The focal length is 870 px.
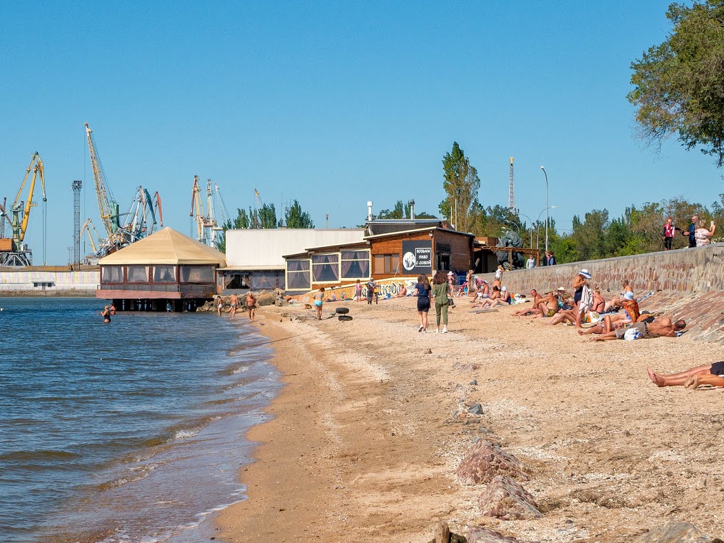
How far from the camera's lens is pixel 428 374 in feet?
52.8

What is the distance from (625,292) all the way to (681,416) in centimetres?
947

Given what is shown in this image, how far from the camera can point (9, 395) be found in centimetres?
1998

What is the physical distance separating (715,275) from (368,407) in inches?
358

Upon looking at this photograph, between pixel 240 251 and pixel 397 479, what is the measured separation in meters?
68.2

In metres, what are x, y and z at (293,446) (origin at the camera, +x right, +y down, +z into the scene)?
(-0.93, 2.38, 11.76)

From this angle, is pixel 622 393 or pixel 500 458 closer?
pixel 500 458

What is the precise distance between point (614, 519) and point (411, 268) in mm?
42792

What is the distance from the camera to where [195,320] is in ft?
194

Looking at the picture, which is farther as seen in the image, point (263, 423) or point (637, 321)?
point (637, 321)

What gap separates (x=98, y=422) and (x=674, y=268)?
1382 cm

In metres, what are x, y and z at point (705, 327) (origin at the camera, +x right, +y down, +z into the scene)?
(6.13, 1.00, 15.69)

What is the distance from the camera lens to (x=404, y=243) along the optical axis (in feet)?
162

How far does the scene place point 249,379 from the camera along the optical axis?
21.8m

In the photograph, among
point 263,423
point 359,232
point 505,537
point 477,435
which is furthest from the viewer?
point 359,232

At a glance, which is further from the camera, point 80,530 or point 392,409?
point 392,409

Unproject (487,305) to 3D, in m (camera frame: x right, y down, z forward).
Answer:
(4.53, 1.23, 31.59)

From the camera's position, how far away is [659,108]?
29.5 metres

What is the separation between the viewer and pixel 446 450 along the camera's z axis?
9427mm

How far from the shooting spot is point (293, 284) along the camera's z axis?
63.9 m

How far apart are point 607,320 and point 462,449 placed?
872cm

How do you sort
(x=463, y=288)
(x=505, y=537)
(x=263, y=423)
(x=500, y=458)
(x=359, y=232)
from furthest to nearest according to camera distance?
(x=359, y=232)
(x=463, y=288)
(x=263, y=423)
(x=500, y=458)
(x=505, y=537)

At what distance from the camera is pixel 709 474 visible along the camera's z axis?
6.66 meters
